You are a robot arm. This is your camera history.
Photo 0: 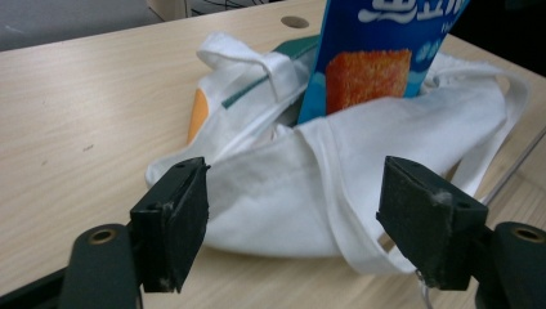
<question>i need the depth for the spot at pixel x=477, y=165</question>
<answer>About 28.3 cm</answer>
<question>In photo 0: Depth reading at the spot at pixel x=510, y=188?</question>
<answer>About 27.6 cm</answer>
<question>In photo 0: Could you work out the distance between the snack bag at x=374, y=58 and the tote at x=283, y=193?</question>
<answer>About 11.9 cm</answer>
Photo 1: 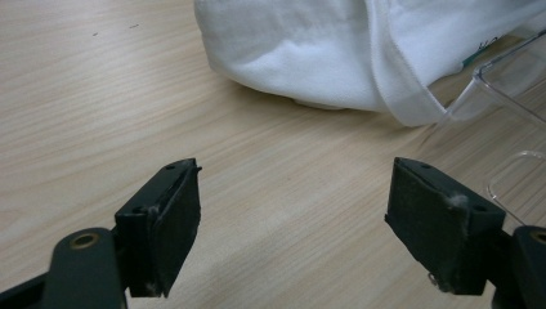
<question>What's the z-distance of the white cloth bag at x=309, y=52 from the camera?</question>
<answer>About 18.3 cm</answer>
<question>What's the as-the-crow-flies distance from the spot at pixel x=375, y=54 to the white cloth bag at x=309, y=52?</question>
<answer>About 4.1 cm</answer>
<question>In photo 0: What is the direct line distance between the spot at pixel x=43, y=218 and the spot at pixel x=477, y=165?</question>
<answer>About 38.7 cm</answer>
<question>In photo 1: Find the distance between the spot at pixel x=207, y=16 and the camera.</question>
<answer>About 16.3 cm</answer>
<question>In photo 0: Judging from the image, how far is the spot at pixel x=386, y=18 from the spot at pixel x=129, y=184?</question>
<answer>About 23.1 cm</answer>
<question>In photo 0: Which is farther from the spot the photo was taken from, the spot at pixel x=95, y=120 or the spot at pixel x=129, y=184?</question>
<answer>The spot at pixel x=95, y=120</answer>
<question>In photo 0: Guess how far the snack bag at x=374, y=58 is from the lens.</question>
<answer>About 20.5 cm</answer>
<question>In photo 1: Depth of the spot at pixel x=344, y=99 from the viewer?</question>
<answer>About 18.4 cm</answer>
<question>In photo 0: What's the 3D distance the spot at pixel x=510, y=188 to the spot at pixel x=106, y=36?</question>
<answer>About 50.9 cm</answer>
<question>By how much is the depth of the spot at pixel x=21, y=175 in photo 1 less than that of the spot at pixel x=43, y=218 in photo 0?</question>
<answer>4.4 cm</answer>
